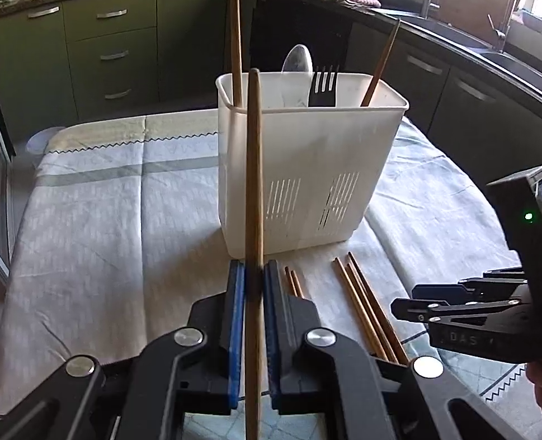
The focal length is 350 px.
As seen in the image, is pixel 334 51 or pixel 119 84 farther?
pixel 119 84

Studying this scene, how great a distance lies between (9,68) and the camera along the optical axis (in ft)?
3.68

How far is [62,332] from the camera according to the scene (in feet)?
0.79

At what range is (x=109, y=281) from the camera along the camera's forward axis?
28.4 cm

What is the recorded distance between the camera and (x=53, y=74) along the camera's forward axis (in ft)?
4.24

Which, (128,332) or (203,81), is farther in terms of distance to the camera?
(203,81)

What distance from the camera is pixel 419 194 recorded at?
16.73 inches

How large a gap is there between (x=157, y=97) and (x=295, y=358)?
6.284 feet

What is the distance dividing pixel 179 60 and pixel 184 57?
0.03 meters

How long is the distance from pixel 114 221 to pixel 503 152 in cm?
92.7

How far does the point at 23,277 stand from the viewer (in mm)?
265

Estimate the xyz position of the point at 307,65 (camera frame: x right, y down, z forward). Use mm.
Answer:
(31, -125, 260)

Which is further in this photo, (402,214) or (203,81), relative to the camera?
(203,81)

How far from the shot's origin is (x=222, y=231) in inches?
12.68

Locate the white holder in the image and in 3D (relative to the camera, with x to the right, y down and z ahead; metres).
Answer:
(310,161), at (0.030, -0.043, 0.252)

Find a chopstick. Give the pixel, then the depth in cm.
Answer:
[253, 178], 14.0 cm

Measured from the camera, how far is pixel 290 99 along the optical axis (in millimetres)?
269

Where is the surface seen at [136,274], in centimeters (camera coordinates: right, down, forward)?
(-12.1, 5.1, 29.4)

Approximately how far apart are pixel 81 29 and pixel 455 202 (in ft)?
5.33
